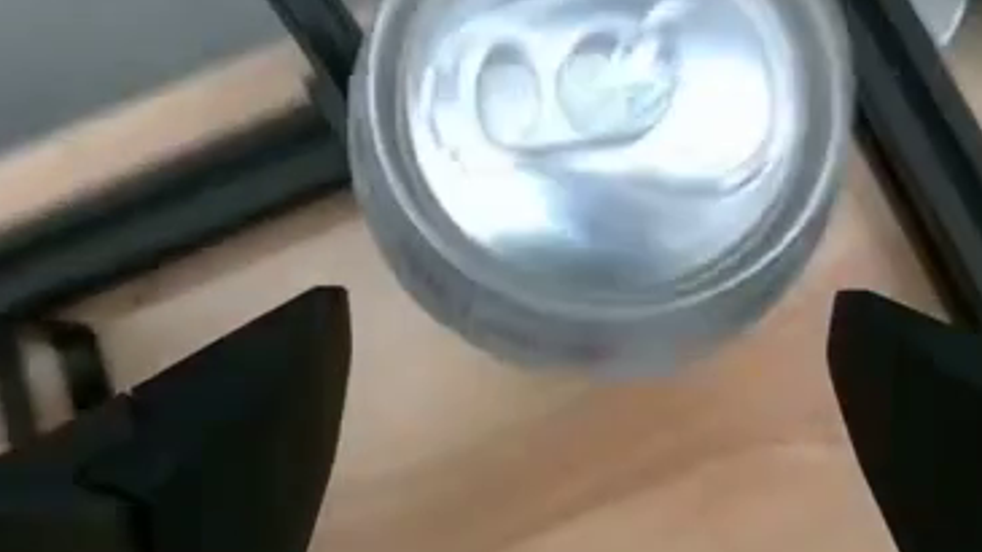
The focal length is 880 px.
Figure out the three-component gripper-frame offset to the standing can near (601, 106).
Answer:
Estimate: 0.001 metres right, 0.024 metres up and 0.014 metres forward.
